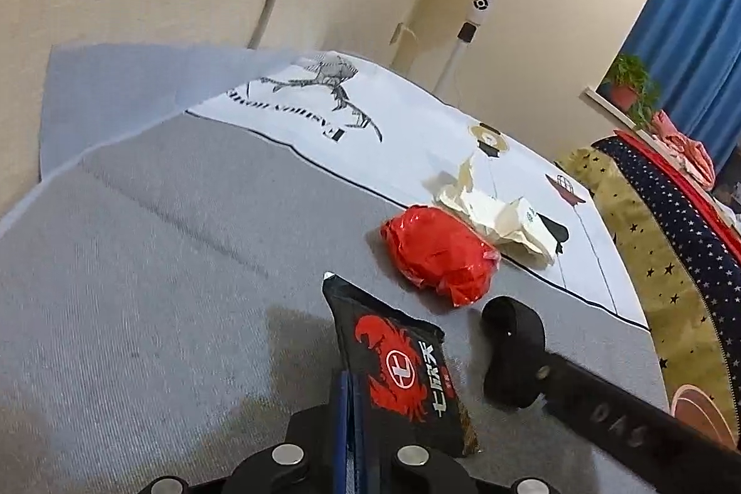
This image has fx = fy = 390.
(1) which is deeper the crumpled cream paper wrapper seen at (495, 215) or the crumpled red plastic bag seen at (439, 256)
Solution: crumpled cream paper wrapper
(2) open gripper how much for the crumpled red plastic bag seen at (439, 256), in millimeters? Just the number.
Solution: 73
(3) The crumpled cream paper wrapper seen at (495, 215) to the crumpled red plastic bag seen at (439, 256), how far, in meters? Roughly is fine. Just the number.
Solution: 0.15
